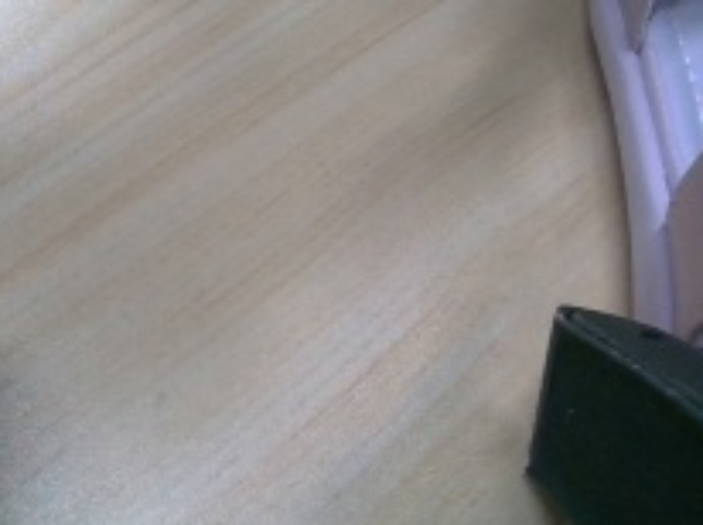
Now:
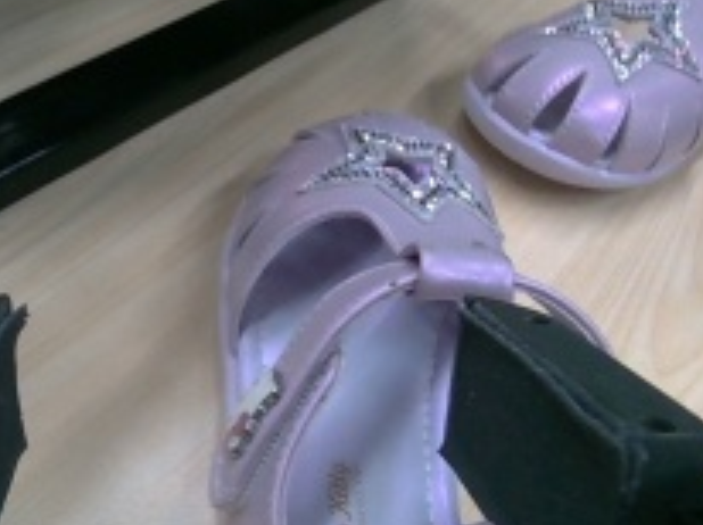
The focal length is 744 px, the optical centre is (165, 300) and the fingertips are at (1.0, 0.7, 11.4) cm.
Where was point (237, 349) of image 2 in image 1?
[642, 42]
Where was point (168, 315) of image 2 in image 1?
[506, 19]
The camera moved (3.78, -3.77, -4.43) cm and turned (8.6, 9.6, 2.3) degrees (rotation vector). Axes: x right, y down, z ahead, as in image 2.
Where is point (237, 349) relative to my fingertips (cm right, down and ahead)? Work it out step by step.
Same point in image 1: (642, 42)
Lens distortion: small
With the camera's turn undone = (642, 42) rotated by (-8.6, -9.6, -2.3) degrees = (461, 164)
Parallax in x = 461 - 237 = 224 px
Pixels from centre = 461 - 165 = 296 px
Depth = (focal length * move right - pixels from centre * move ahead) / parallax = (744 * 3.78 - 296 * (-4.43)) / 224 = (2812.32 - (-1311.28)) / 224 = 4123.6 / 224 = 18.4 cm
Right of the camera = (x - centre x) * depth / focal length = (237 - 165) * 18.4 / 744 = 1.8 cm
Down from the camera = (y - centre y) * depth / focal length = (349 - 300) * 18.4 / 744 = 1.2 cm
From the fingertips = (right, down, depth) - fingertips = (1.8, 1.2, 18.4) - (1.0, 0.7, 11.4) = (0.8, 0.5, 7.0) cm
Is that point where the fingertips would close? no
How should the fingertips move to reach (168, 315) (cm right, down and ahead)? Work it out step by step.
Same point in image 1: (506, 19)
Lens distortion: small
With the camera's turn undone = (506, 19) rotated by (-8.6, -9.6, -2.3) degrees = (346, 143)
Parallax in x = 346 - 168 = 178 px
Pixels from centre = 346 - 165 = 181 px
Depth = (focal length * move right - pixels from centre * move ahead) / parallax = (744 * 3.78 - 181 * (-4.43)) / 178 = (2812.32 - (-801.83)) / 178 = 3614.15 / 178 = 20.3 cm
Right of the camera = (x - centre x) * depth / focal length = (168 - 165) * 20.3 / 744 = 0.1 cm
Down from the camera = (y - centre y) * depth / focal length = (315 - 300) * 20.3 / 744 = 0.4 cm
From the fingertips = (right, down, depth) - fingertips = (0.1, 0.4, 20.3) - (1.0, 0.7, 11.4) = (-0.9, -0.3, 8.9) cm
Is that point where the fingertips would close? no
